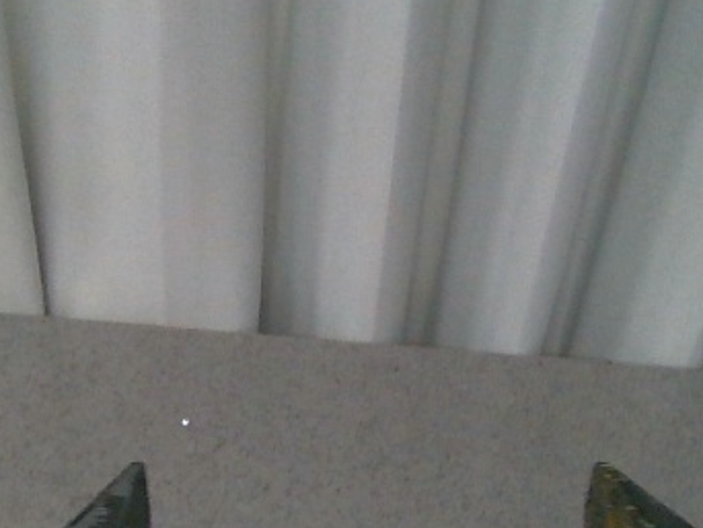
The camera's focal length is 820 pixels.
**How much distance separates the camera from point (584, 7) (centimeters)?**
54.6 cm

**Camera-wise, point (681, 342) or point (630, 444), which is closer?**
Point (630, 444)

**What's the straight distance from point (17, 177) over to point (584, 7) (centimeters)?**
41.3 cm

